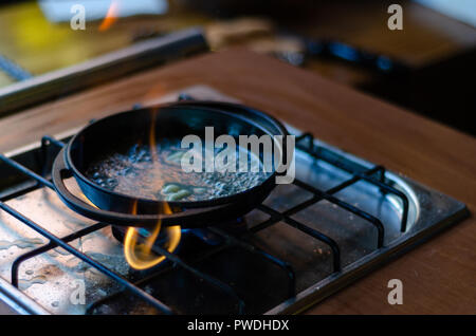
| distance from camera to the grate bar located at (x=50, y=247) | 98 centimetres. |
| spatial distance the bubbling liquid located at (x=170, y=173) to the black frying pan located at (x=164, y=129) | 8 centimetres. |
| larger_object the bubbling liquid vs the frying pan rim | The frying pan rim. |
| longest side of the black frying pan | 25 centimetres. |
